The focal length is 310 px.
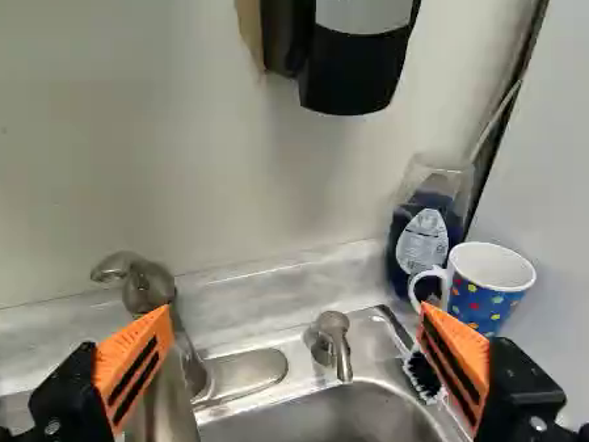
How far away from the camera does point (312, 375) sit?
0.40 metres

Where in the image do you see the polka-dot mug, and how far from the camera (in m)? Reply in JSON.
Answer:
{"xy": [493, 293], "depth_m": 0.333}

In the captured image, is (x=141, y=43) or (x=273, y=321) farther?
(x=273, y=321)

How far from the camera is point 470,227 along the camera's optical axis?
1.474ft

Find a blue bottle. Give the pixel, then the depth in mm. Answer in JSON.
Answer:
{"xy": [420, 241], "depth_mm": 413}

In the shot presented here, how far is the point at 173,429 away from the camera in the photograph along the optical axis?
0.520 ft

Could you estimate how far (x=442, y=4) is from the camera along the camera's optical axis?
34.0 cm

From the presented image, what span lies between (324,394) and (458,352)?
0.30m

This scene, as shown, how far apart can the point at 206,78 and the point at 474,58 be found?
0.31 meters

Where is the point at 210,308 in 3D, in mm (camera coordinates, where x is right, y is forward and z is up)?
(-119, 436, -125)

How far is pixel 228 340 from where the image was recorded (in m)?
0.44

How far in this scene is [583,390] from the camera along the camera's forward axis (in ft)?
1.05

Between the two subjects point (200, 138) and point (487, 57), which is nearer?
point (200, 138)

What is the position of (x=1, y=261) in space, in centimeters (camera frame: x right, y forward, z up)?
(-32.6, 33.9, -4.5)

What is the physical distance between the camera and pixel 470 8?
35.0 cm

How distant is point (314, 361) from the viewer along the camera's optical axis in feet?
1.36

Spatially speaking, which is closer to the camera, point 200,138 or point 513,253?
point 200,138

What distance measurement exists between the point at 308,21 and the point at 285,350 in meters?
0.38

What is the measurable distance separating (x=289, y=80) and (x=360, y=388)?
1.245 feet

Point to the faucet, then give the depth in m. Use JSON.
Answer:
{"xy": [167, 438], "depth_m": 0.155}
